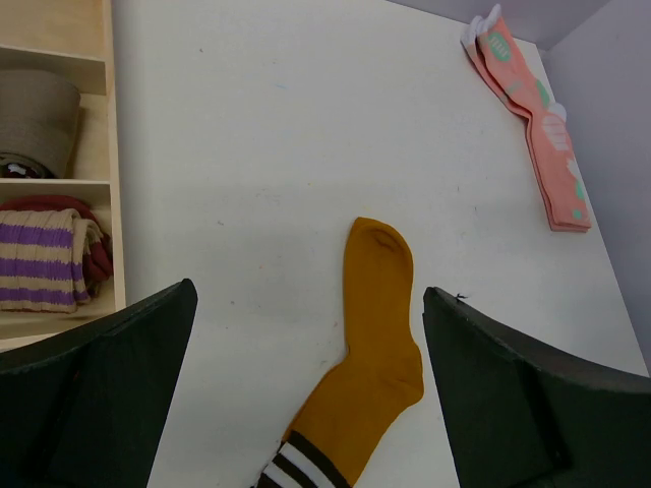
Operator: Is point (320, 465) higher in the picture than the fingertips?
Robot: no
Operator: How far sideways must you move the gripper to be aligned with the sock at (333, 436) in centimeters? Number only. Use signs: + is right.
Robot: 1.4
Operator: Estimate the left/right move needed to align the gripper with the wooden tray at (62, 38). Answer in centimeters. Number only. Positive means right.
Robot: -23.6
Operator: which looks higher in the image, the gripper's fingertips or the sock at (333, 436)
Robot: the gripper's fingertips
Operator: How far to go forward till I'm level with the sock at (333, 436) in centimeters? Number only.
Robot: 1.4
